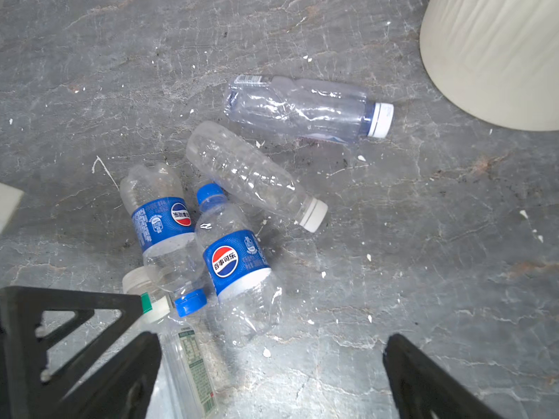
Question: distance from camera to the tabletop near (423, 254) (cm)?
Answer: 24 centimetres

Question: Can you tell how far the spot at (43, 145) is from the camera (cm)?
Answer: 36 centimetres

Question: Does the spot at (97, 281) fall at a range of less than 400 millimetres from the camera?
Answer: Yep

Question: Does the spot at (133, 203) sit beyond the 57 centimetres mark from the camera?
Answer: Nope

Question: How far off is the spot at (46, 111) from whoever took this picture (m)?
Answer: 0.37 metres

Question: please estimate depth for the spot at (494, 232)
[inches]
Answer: 9 inches

